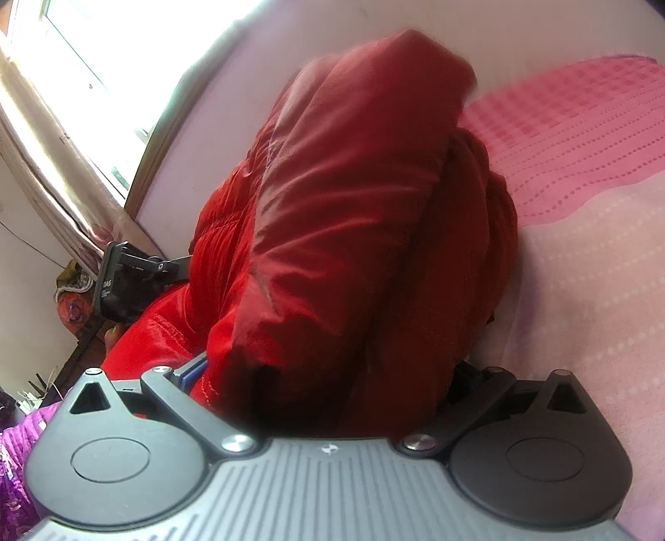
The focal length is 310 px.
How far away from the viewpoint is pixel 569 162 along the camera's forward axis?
0.616 feet

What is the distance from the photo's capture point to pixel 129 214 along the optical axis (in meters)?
0.87

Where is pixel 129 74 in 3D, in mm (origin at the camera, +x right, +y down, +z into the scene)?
(-531, -555, 577)

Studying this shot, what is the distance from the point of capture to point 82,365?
94.0 cm

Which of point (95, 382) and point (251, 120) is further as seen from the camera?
point (251, 120)

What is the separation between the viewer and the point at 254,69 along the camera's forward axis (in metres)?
0.43

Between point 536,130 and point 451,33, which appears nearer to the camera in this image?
point 536,130

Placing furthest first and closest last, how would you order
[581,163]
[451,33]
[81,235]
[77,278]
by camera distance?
[77,278] > [81,235] > [451,33] > [581,163]

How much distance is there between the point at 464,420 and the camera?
0.208 ft

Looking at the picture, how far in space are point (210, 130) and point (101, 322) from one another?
3.142ft

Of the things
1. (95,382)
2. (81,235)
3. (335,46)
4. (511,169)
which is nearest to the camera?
(95,382)

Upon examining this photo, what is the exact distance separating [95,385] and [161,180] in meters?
0.79

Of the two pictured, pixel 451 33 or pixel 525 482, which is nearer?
pixel 525 482

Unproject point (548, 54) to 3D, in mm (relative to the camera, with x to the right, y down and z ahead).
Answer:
(294, -302, 254)

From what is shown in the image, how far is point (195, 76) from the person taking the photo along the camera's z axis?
18.29 inches

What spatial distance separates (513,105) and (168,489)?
0.44 metres

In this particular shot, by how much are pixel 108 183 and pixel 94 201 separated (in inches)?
2.97

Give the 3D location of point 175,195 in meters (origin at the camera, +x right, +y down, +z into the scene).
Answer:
(-0.395, -0.223, 0.727)

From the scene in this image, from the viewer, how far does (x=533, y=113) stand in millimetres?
261

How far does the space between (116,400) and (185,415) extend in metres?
0.02

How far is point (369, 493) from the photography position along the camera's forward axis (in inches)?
1.72

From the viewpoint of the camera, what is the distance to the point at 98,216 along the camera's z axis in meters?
0.84

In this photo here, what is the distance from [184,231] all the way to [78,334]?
76.2cm
